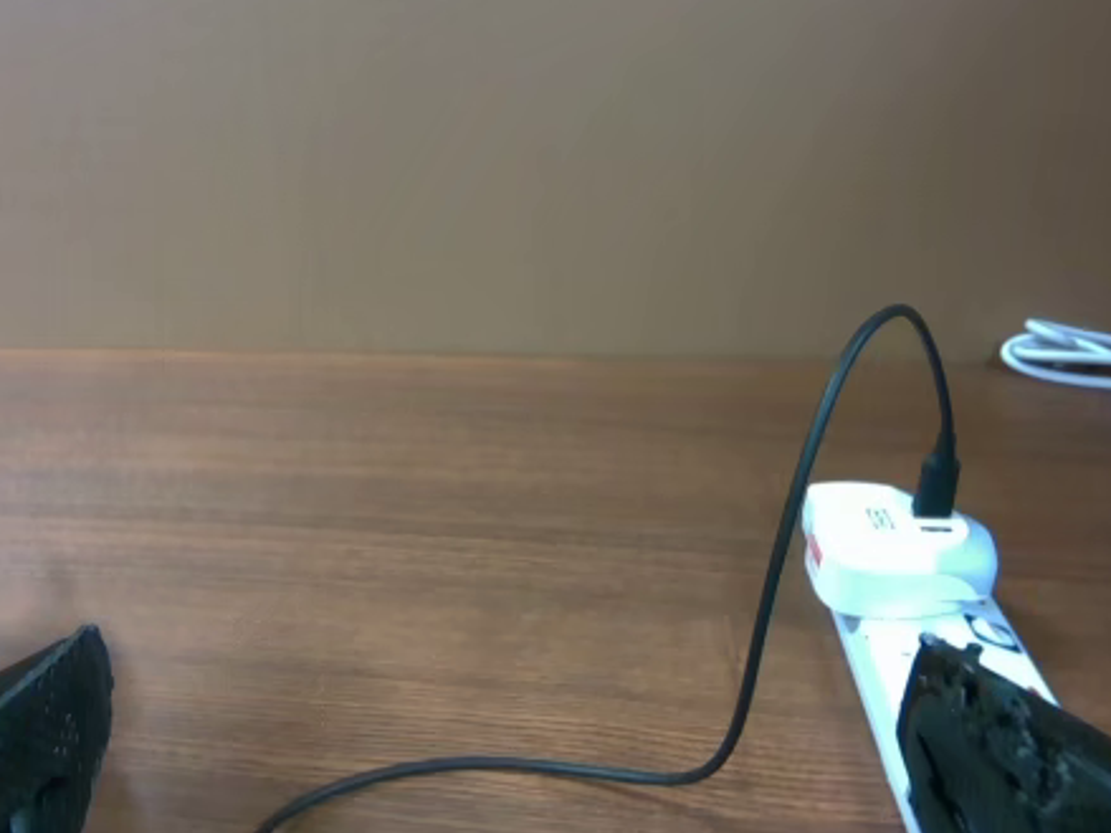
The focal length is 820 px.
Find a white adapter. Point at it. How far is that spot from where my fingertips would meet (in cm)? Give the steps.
Where the fingertips would meet: at (506, 682), depth ≈ 9.5 cm
White adapter: at (902, 568), depth ≈ 32.5 cm
Ahead = object depth − fingertip depth = 32.5 − 9.5 = 23.0 cm
Right of the fingertips ≈ 15.7 cm
Down from the fingertips ≈ 4.0 cm
Distance = √(ahead² + right² + down²) = √(23.0² + 15.7² + 4.0²) = 28.1 cm
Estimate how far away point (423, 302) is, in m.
0.638
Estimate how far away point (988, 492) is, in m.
0.462
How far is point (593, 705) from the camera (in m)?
0.330
